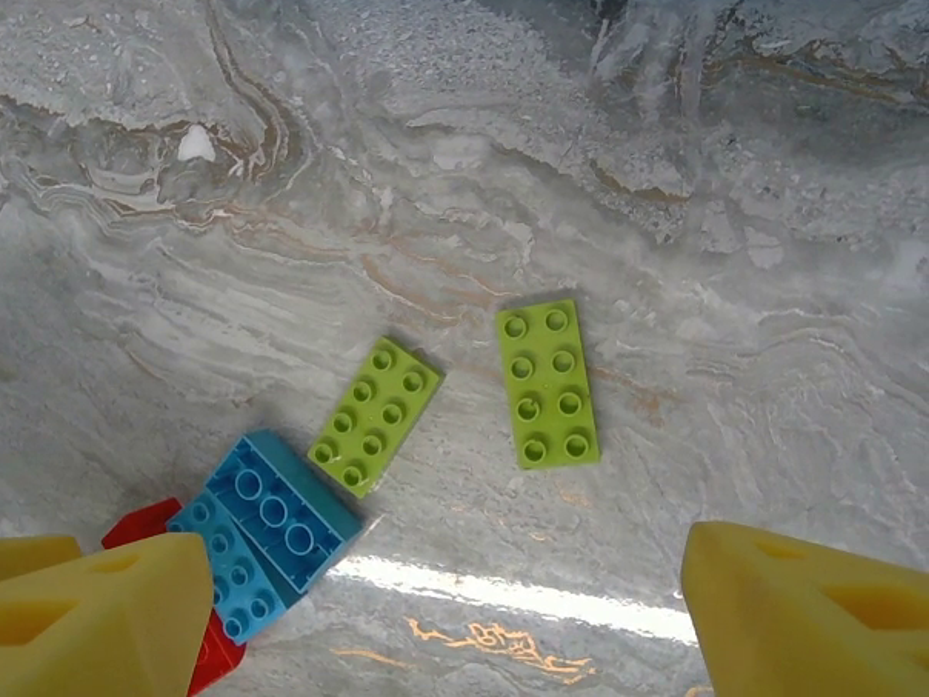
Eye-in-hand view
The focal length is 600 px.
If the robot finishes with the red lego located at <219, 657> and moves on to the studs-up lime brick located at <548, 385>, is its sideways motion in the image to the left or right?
Right.
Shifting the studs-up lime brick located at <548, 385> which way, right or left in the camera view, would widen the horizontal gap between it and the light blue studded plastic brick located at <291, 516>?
Right.
